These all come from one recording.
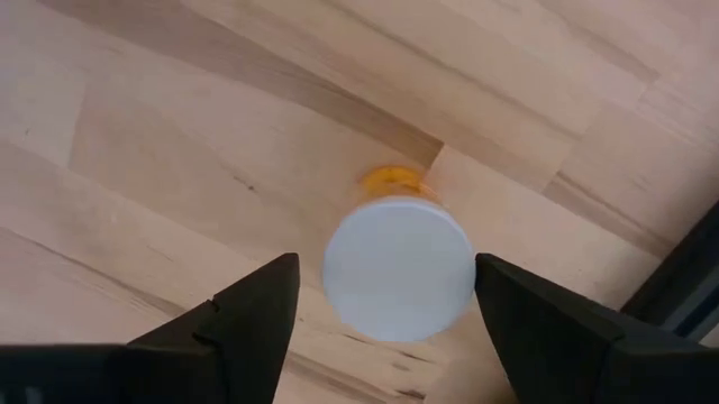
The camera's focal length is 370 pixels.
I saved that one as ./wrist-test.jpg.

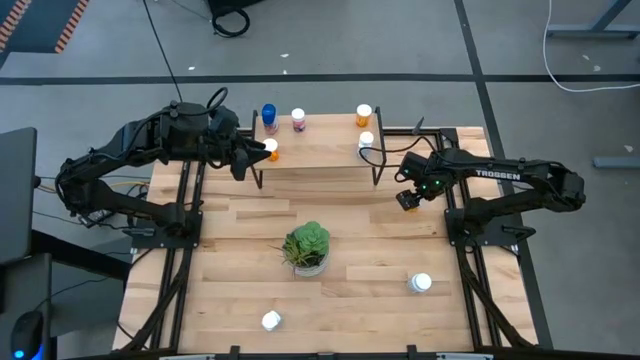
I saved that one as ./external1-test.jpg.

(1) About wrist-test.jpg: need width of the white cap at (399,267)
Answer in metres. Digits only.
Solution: 0.042
